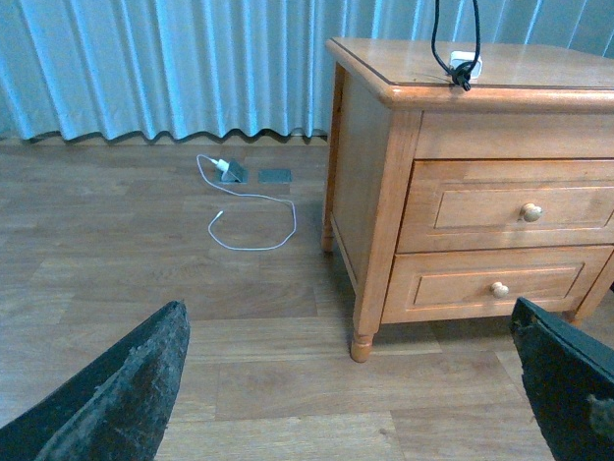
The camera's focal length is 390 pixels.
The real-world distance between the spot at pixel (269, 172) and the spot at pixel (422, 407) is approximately 100.5 cm.
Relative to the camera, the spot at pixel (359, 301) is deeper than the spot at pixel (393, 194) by 14.0 cm.
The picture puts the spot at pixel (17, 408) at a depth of 63.2 cm.
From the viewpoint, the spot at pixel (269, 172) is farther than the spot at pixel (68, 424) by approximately 139.4 cm.
